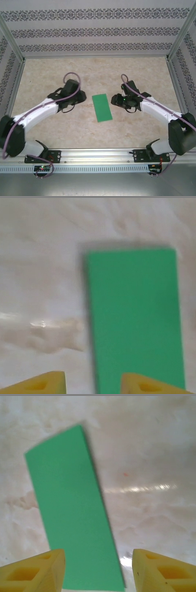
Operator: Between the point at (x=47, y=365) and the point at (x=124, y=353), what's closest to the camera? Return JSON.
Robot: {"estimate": "point at (x=47, y=365)"}
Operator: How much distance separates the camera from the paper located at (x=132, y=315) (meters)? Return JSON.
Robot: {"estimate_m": 0.254}
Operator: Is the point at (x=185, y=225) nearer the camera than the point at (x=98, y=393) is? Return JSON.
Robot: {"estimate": false}
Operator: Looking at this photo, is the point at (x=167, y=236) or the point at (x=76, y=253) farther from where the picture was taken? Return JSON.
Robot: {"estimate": "point at (x=167, y=236)"}
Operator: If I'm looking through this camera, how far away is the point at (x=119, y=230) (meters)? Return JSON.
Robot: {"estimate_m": 0.248}
